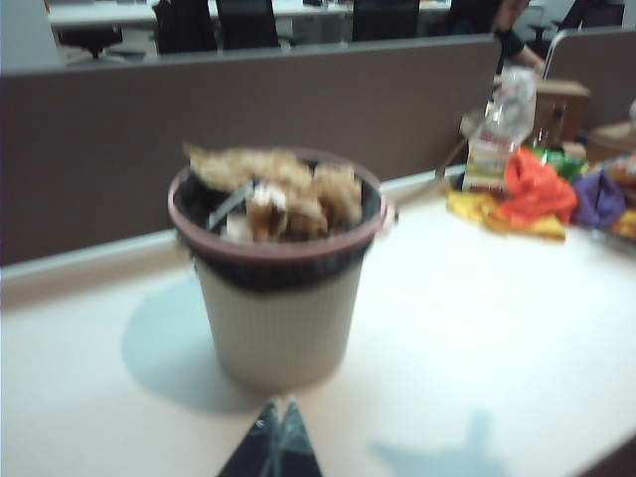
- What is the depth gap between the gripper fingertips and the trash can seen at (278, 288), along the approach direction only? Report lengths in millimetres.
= 311
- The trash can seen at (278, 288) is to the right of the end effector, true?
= No.
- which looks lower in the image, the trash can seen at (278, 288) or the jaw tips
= The jaw tips.
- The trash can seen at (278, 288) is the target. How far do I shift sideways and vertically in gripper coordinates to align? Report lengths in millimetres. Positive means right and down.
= -42, 186
